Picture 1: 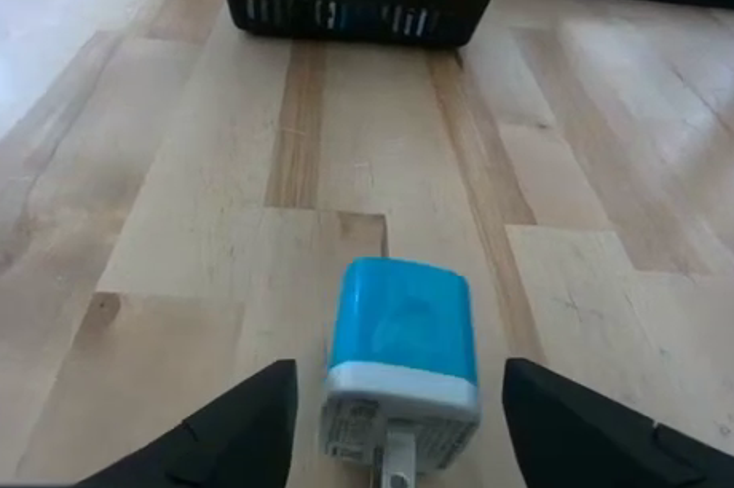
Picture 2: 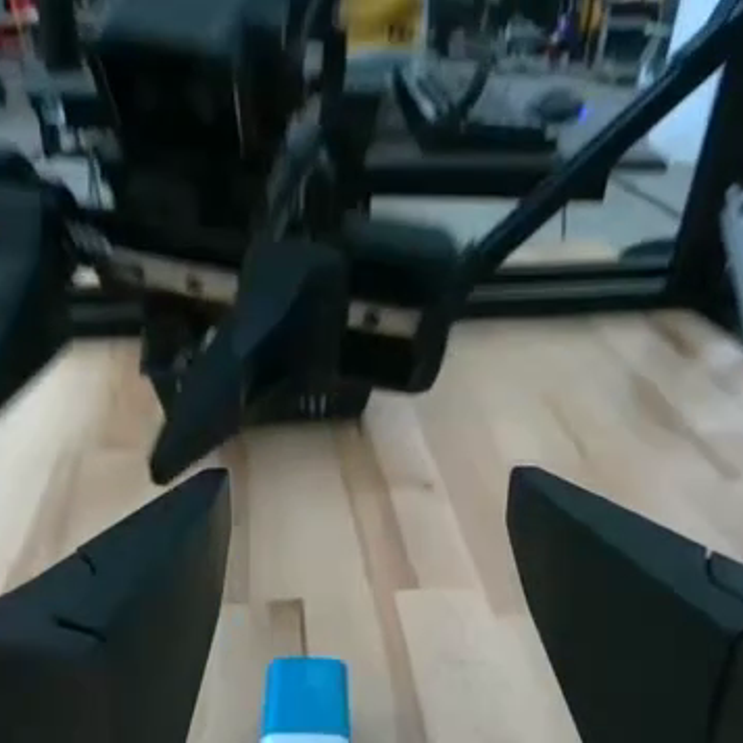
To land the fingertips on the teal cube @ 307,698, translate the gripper 1.2 centimetres to the left, 13.6 centimetres down and 9.0 centimetres forward.
